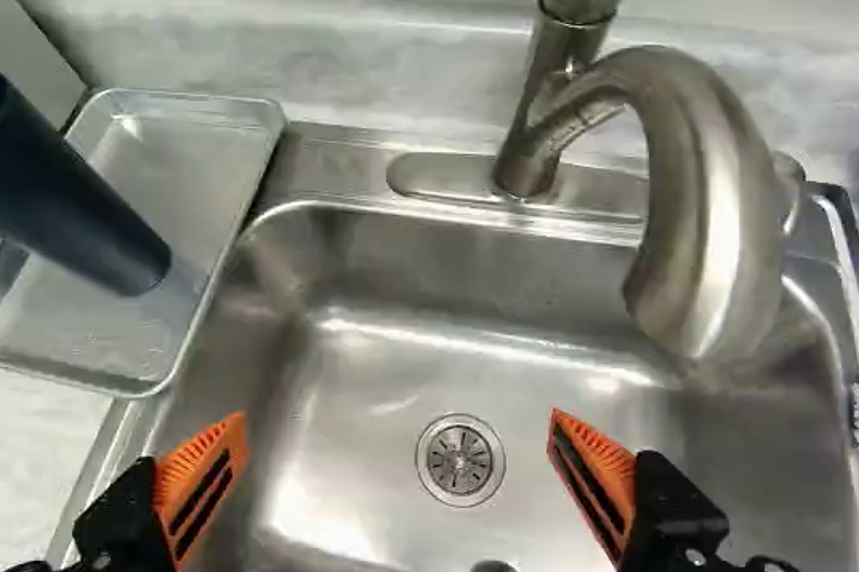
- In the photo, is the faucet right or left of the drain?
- right
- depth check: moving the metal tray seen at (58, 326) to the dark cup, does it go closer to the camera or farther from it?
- closer
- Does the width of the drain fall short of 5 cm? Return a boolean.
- false
